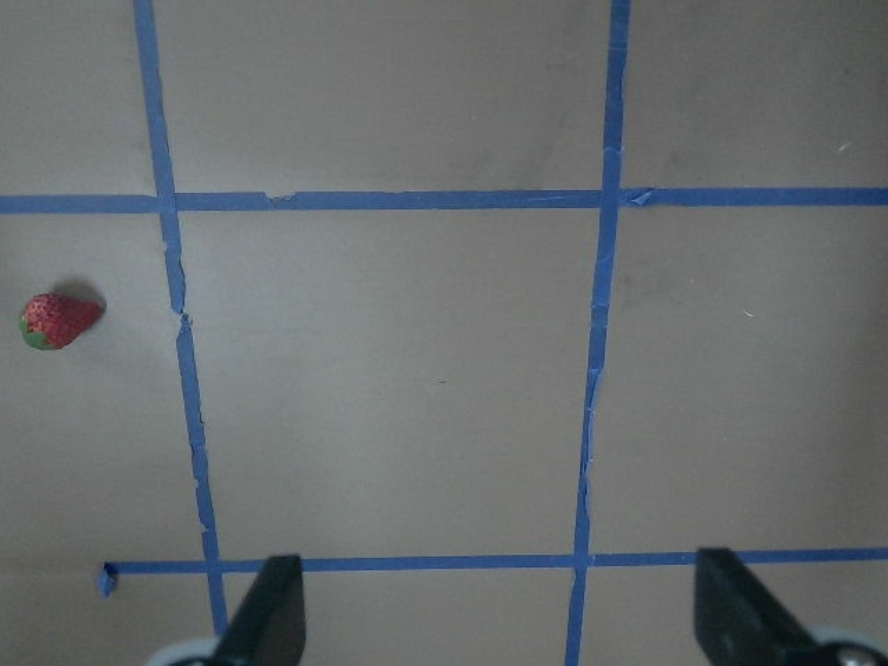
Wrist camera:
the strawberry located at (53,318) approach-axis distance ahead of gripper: 7.4 inches
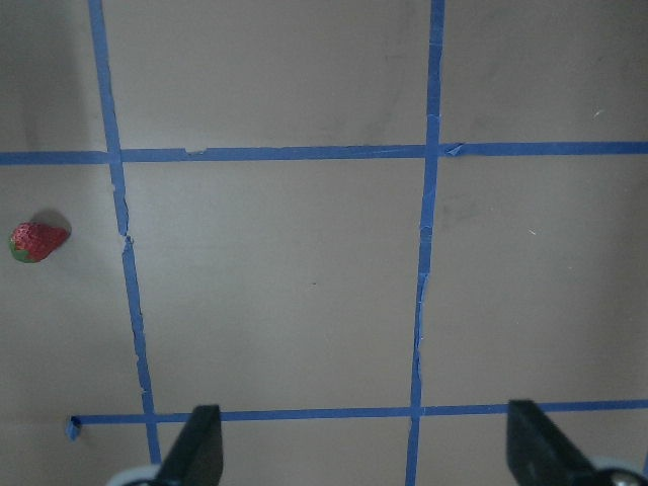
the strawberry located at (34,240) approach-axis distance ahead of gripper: 7.6 inches
